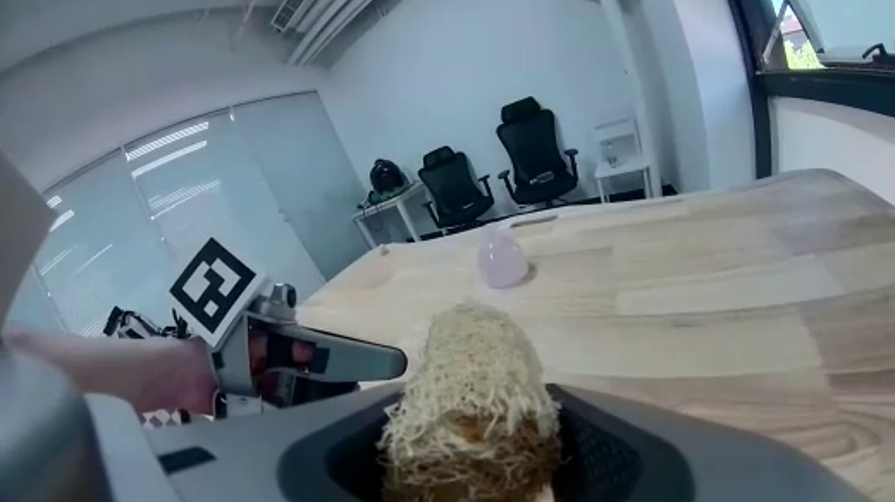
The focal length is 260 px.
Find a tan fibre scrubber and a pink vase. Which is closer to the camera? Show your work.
Tan fibre scrubber: at (470, 444), depth: about 7.1 cm
Pink vase: at (505, 265), depth: about 38.7 cm
Comparison: 7.1 < 38.7
Closer to the camera: tan fibre scrubber
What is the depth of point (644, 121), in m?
1.521
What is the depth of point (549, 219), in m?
0.567
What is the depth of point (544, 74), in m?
1.880
